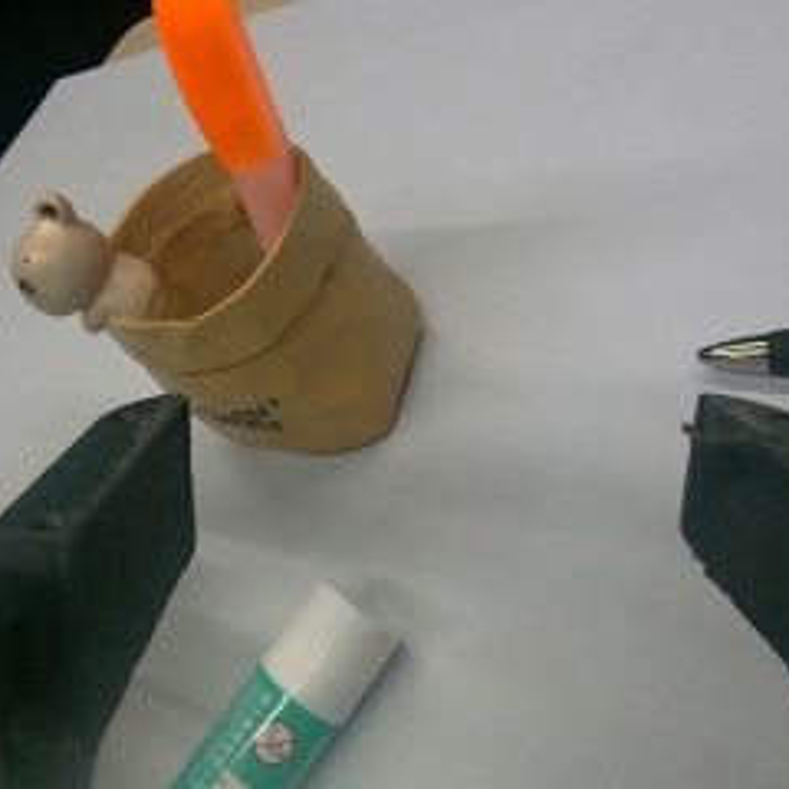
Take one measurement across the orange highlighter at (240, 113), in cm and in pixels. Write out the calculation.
True size ≈ 1.7 cm
Edges: (201, 129), (272, 102)
Apparent size = √((272 - 201)² + (129 - 102)²) = 76 px
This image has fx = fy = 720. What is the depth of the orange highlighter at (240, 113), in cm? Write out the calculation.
Depth = focal length × true size / apparent size = 720 × 1.7 / 76 = 16.1 cm
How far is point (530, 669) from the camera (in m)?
0.168
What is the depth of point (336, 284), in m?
0.190
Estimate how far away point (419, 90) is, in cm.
31.5
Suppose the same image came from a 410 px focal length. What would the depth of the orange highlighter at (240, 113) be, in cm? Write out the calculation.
Depth = focal length × true size / apparent size = 410 × 1.7 / 76 = 9.2 cm
